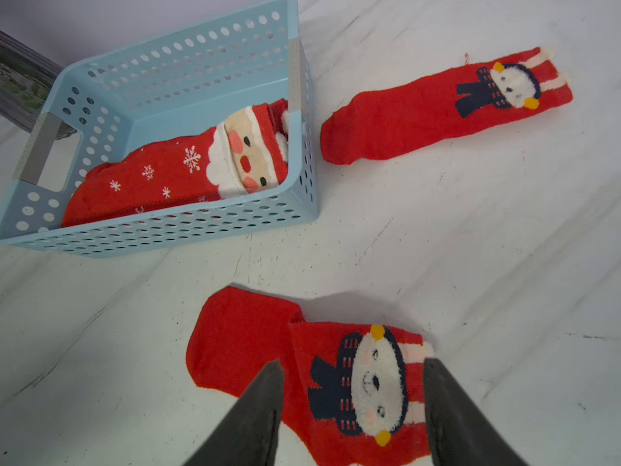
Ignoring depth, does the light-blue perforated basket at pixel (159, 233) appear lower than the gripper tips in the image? no
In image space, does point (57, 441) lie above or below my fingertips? below
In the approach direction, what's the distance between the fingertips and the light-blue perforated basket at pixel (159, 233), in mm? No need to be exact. 161 millimeters
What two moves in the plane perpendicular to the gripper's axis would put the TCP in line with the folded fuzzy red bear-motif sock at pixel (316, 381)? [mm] left by 26 millimeters; down by 99 millimeters
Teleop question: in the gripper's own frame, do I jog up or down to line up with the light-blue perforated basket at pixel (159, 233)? down
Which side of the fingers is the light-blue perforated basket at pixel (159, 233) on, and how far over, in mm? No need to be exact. left by 184 millimeters
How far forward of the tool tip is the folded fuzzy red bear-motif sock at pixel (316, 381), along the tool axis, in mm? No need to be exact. 66 millimeters
